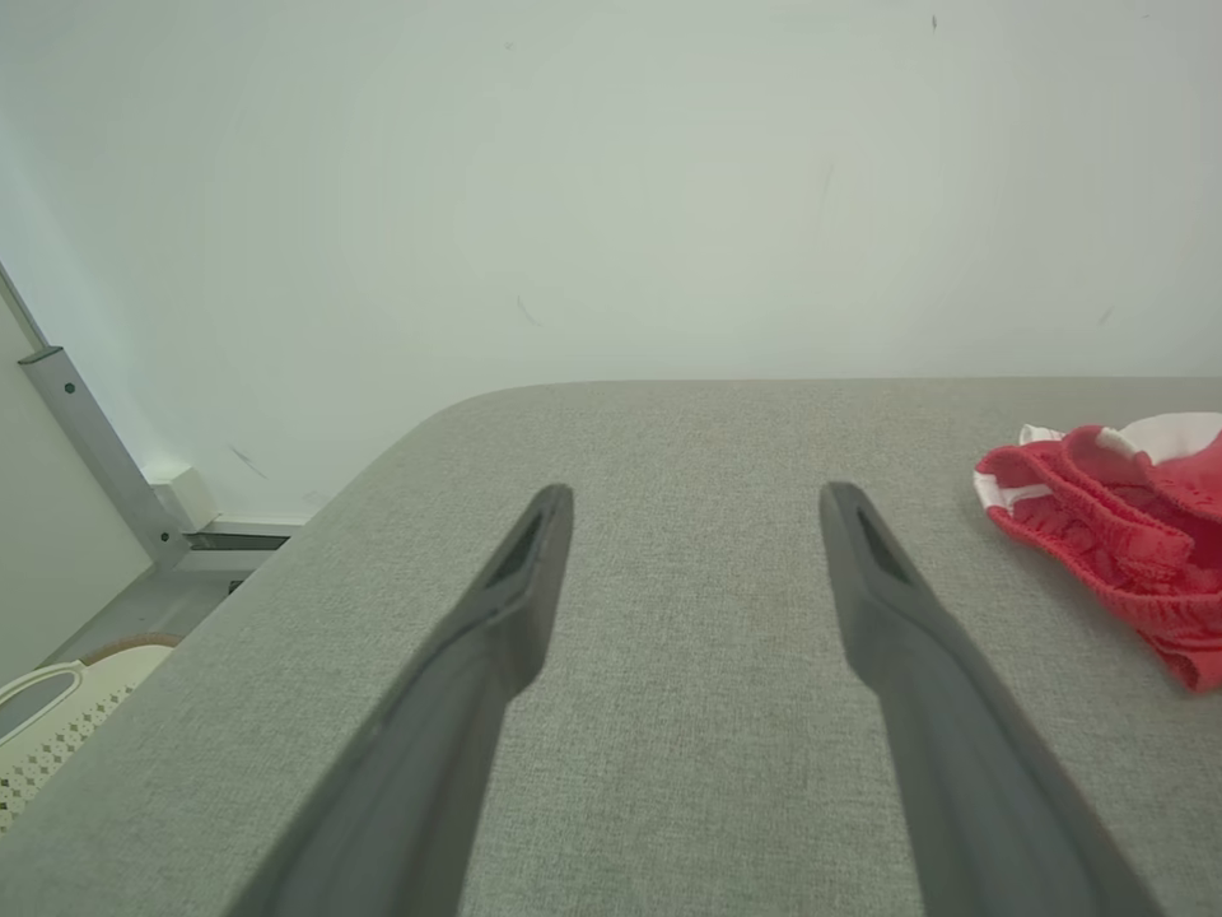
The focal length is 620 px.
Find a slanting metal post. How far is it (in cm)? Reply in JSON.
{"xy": [46, 367], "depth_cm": 70.3}
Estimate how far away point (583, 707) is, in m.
0.247
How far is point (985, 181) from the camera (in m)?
0.549
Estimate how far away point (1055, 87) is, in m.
0.506
